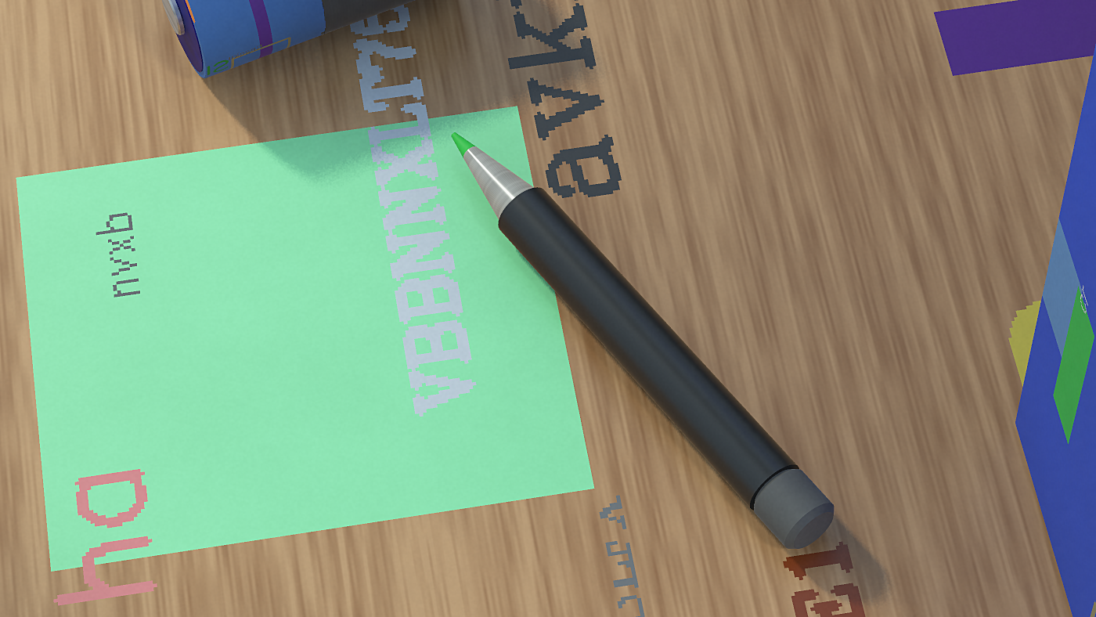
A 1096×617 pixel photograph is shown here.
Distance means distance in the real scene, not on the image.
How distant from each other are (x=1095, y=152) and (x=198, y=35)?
0.551ft

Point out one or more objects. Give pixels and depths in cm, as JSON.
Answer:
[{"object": "pen", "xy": [654, 355], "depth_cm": 49.7}]

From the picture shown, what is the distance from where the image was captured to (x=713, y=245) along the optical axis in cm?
52.1

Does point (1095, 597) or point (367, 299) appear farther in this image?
point (367, 299)

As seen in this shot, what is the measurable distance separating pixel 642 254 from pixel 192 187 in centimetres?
7.8

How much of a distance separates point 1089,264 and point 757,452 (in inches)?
2.81

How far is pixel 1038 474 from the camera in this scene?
48.9cm

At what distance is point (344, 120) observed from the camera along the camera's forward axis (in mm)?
536

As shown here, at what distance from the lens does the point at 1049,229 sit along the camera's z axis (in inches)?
20.53

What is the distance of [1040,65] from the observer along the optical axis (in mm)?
540

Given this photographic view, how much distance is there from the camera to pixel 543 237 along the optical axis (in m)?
0.511

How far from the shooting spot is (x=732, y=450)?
48.8 centimetres

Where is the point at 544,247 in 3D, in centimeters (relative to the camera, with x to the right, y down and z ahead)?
(-0.1, -1.0, 51.0)

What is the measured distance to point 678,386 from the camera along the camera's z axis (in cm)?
49.4

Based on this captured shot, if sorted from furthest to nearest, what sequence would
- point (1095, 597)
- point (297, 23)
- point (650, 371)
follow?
point (297, 23)
point (650, 371)
point (1095, 597)

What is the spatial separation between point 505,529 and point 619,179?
0.071 metres

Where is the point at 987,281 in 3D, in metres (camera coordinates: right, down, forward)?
(0.073, -0.004, 0.516)
